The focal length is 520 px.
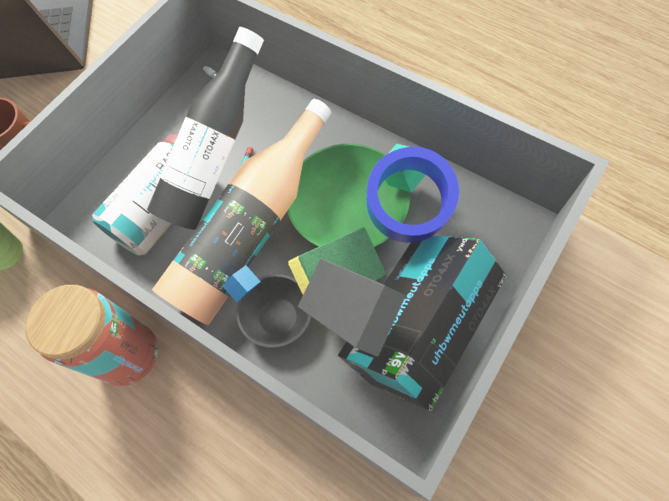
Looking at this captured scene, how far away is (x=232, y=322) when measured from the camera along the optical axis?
0.632 metres

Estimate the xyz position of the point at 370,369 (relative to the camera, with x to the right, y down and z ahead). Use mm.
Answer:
(36, 119, 518)

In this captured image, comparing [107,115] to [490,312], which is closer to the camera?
[490,312]

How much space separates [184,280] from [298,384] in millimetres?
176

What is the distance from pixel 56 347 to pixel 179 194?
0.201 metres

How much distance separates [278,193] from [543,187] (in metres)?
0.328

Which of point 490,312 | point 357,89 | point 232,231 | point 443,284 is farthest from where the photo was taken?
point 357,89

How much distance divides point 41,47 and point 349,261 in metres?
0.564

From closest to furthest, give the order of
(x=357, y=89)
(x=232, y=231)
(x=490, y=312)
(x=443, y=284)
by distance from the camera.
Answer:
(x=443, y=284) → (x=232, y=231) → (x=490, y=312) → (x=357, y=89)

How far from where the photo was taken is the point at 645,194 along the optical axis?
60.39 inches

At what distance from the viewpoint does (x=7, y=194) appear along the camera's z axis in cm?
63.3

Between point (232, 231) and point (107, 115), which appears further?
point (107, 115)

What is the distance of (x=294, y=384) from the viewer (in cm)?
59.9

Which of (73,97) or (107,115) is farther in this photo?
(107,115)

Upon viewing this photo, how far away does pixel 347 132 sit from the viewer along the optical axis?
2.422 ft

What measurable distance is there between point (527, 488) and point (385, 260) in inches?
11.75

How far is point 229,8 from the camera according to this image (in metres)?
0.717

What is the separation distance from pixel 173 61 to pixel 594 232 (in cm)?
63.3

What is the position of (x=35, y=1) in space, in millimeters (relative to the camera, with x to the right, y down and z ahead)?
(-499, -417, 864)

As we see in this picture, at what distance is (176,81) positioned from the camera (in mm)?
791

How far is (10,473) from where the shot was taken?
1300mm

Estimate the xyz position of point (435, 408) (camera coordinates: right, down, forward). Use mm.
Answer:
(113, 178, 581)

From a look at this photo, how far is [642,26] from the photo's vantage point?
1.796 metres
